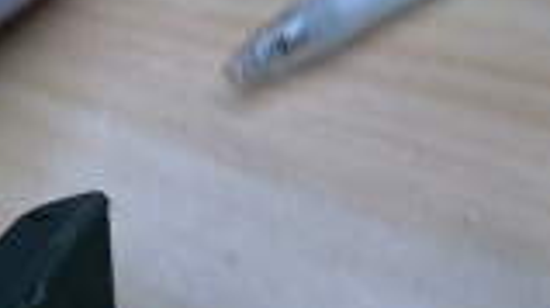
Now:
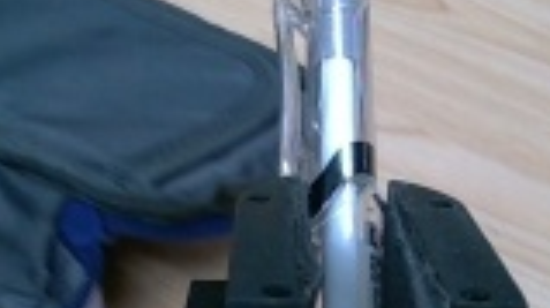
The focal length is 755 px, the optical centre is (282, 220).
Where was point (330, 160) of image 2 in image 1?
out of view
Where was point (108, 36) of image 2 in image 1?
out of view
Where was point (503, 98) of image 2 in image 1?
out of view
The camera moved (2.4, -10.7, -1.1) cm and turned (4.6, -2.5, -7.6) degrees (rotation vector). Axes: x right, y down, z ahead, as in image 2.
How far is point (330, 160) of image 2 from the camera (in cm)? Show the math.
In image 1: out of view, so can't triangulate
Estimated depth ≈ 10.0 cm
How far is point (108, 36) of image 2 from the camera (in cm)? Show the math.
In image 1: out of view, so can't triangulate
Estimated depth ≈ 23.5 cm
